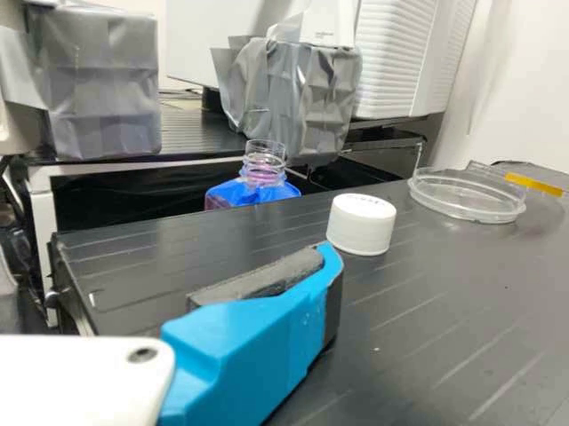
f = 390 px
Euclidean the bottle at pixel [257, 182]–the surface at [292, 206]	4 centimeters
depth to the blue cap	Not visible
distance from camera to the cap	22 centimeters
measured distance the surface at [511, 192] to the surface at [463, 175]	6 centimeters
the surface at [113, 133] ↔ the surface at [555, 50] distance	66 centimeters
